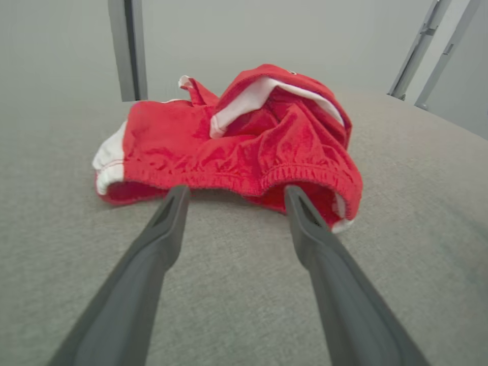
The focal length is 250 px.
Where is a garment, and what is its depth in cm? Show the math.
Position in the image: (250, 141)
Endpoints: (121, 125), (347, 153)
Size in the image = √((347 − 121)² + (153 − 125)²) = 228 px
Actual size ≈ 17.9 cm
Depth = focal length × actual size / size in the image = 250 × 17.9 / 228 = 19.6 cm
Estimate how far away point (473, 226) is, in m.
0.231
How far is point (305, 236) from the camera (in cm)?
8.2
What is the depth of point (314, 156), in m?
0.176
